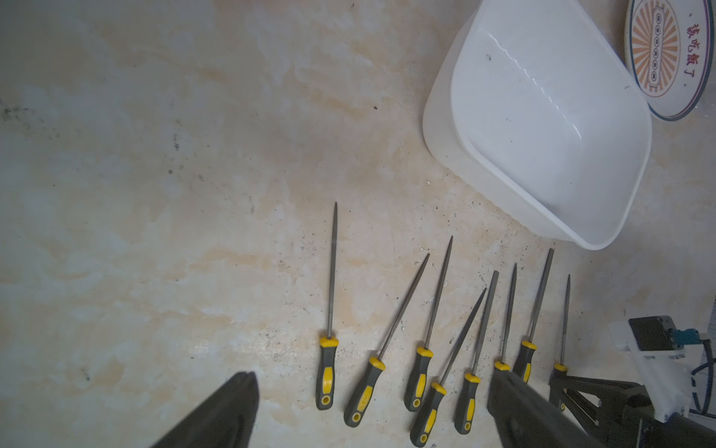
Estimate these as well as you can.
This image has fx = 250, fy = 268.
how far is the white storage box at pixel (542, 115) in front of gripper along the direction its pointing roughly 24.9 centimeters
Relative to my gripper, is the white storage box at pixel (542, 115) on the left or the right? right
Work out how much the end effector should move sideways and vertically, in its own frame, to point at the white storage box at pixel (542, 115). 20.4 centimeters right and 7.1 centimeters up
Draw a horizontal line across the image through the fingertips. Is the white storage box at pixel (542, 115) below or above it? above
